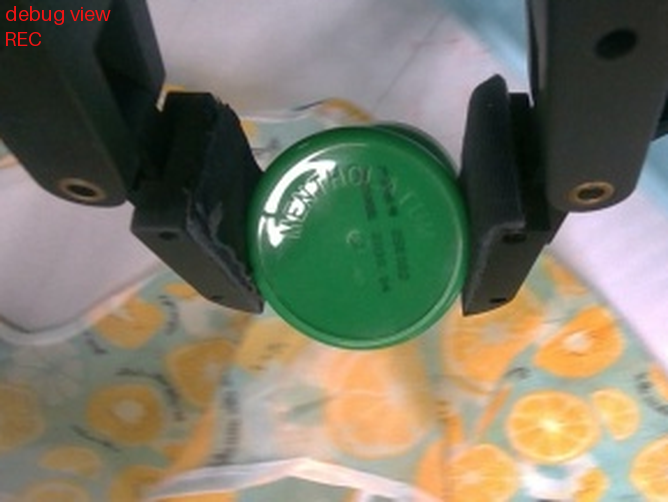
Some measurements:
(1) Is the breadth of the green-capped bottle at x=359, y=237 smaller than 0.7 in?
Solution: No
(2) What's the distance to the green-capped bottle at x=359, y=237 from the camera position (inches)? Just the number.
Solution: 3.1
